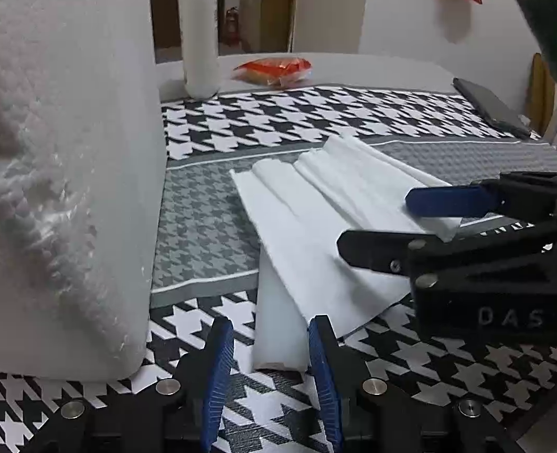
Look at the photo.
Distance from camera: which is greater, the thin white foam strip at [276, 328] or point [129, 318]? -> the thin white foam strip at [276, 328]
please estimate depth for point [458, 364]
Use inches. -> 5.2 inches
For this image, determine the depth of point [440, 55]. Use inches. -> 51.0 inches
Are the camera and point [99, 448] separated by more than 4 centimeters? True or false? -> true
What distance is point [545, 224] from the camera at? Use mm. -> 90 millimeters
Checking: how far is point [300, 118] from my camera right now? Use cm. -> 29.1 centimeters
